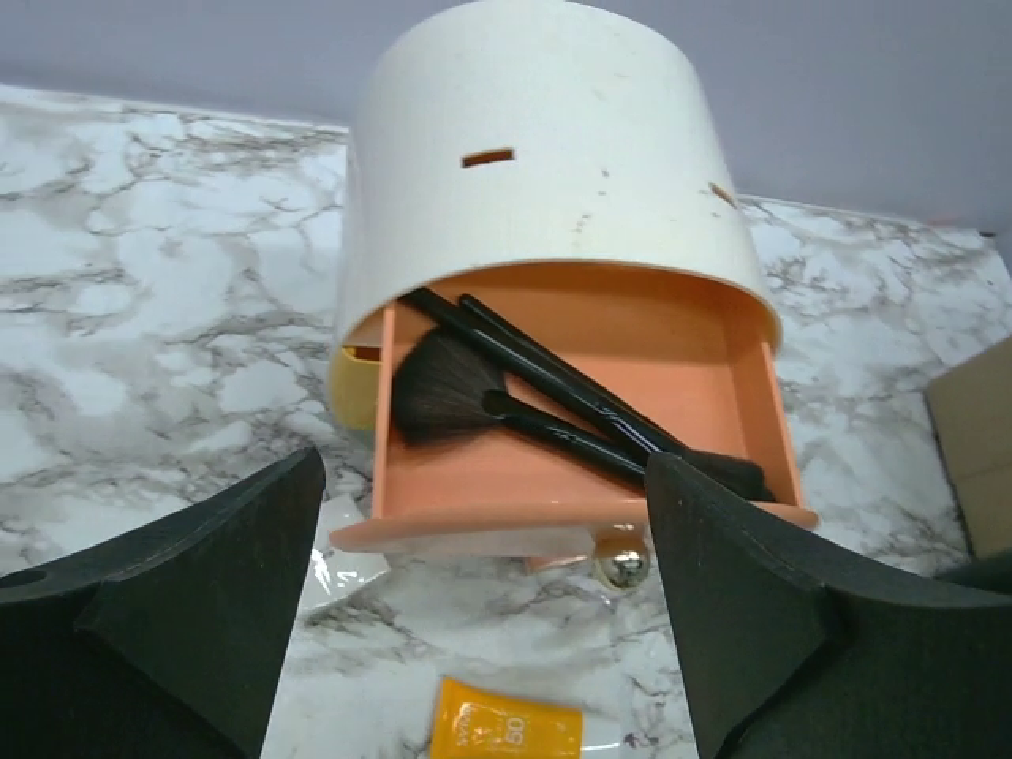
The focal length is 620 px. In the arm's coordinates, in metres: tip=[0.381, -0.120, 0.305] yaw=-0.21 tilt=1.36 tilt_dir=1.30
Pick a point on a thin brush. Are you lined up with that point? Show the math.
Thin brush: pixel (448, 396)
Going straight down, the gripper lands at: (429, 539)
Offset right in the picture ≈ 0.008 m
Offset up in the picture ≈ 0.065 m
Picture right, in the arm's axes = (cos(yaw), sin(yaw)) = (cos(-0.21), sin(-0.21)) = (0.978, -0.208)
Picture up, in the arm's axes = (-sin(yaw), cos(yaw)) = (0.208, 0.978)
Move = offset right × picture right + offset up × picture up = 0.008 × (0.978, -0.208) + 0.065 × (0.208, 0.978) = (0.021, 0.062) m
Target = tip + move = (0.381, -0.120) + (0.021, 0.062) = (0.402, -0.058) m
Distance to move = √(0.021² + 0.062²) = 0.065 m
Lined up (within 0.02 m)? 0.065 ≥ 0.02, so no
